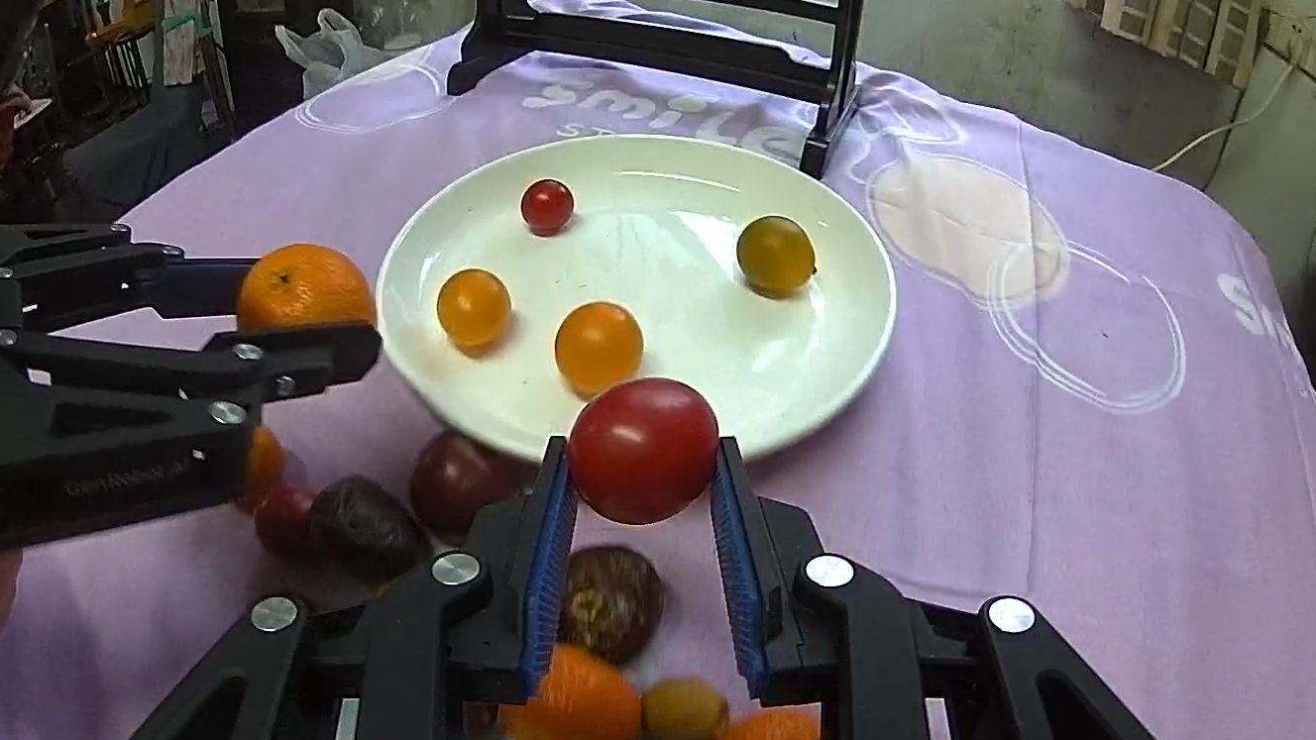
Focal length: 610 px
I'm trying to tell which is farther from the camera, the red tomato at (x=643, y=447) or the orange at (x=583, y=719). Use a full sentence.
Given the red tomato at (x=643, y=447) and the orange at (x=583, y=719), the farther one from the lens is the orange.

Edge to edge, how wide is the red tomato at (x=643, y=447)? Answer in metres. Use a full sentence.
The width across the red tomato at (x=643, y=447) works out to 0.028 metres.

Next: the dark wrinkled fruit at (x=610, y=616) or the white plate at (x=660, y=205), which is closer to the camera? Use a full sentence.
The nearer to the camera, of the dark wrinkled fruit at (x=610, y=616) and the white plate at (x=660, y=205), is the dark wrinkled fruit.

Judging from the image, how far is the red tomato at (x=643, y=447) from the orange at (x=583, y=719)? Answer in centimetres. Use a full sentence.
The real-world distance between the red tomato at (x=643, y=447) and the orange at (x=583, y=719) is approximately 9.8 centimetres.

